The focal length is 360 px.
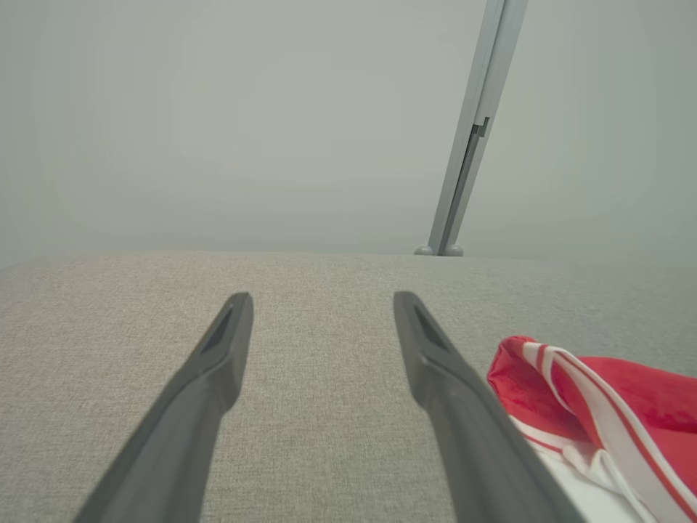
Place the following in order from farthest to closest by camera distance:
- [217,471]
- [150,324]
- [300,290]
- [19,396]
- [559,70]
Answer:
1. [559,70]
2. [300,290]
3. [150,324]
4. [19,396]
5. [217,471]

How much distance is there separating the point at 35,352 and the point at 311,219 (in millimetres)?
524

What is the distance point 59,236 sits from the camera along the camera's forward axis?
0.671m

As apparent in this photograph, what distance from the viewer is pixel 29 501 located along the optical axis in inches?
6.42

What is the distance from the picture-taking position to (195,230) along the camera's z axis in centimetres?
70.4

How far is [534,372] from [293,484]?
0.489 ft

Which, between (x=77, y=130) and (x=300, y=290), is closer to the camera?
(x=300, y=290)

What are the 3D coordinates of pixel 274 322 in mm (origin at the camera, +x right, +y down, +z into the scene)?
(-65, 53, 305)

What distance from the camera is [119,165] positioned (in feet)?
2.049

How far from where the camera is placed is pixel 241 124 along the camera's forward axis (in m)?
0.623

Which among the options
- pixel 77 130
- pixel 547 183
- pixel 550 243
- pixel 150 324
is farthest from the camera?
pixel 550 243

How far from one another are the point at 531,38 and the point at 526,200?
30.4cm

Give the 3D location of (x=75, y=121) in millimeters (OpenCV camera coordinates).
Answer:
(-468, -241, 581)

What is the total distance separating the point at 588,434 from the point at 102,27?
0.762 meters

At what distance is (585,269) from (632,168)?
44.2 centimetres

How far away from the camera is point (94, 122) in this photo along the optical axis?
586mm

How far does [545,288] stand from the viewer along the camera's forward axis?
1.355 ft

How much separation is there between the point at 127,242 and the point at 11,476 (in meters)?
0.606

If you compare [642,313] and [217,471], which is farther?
[642,313]

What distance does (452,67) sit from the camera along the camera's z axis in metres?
0.625

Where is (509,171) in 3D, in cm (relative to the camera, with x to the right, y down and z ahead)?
(32.7, -18.4, 73.7)

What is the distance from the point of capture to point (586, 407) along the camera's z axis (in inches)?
7.26

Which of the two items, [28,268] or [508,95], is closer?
[28,268]
